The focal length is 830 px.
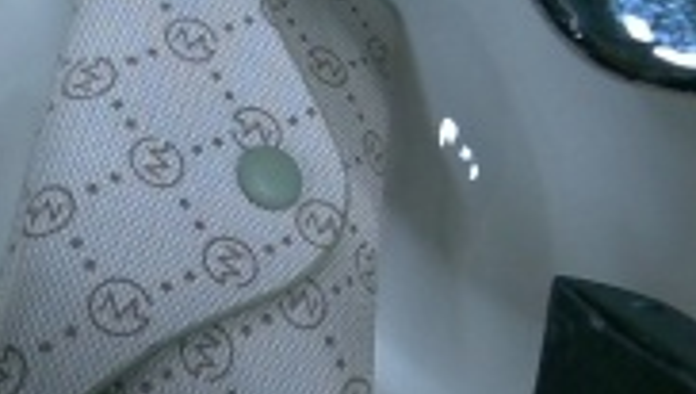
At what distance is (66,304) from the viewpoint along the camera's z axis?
0.10 m

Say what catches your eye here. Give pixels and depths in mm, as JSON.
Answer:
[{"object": "grey patterned key pouch", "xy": [196, 250], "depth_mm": 118}]

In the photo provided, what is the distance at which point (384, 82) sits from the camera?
0.549 ft

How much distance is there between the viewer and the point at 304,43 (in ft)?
0.51

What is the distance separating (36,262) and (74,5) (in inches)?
2.51

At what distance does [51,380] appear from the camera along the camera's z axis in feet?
0.32

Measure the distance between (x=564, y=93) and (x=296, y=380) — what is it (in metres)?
0.06

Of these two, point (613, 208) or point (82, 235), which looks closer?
point (82, 235)

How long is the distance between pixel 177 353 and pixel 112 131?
0.113ft

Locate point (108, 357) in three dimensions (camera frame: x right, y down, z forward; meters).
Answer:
(-0.031, 0.021, 0.103)

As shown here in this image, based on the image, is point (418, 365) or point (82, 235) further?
point (418, 365)

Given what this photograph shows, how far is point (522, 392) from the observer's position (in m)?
0.13

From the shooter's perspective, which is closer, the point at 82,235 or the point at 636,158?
the point at 82,235

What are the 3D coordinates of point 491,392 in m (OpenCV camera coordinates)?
(0.022, 0.031, 0.138)

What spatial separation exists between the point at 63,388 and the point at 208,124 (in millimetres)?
49

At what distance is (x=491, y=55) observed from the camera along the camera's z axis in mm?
162

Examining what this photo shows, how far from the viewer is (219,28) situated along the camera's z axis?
5.45 inches

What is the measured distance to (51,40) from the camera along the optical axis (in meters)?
0.15
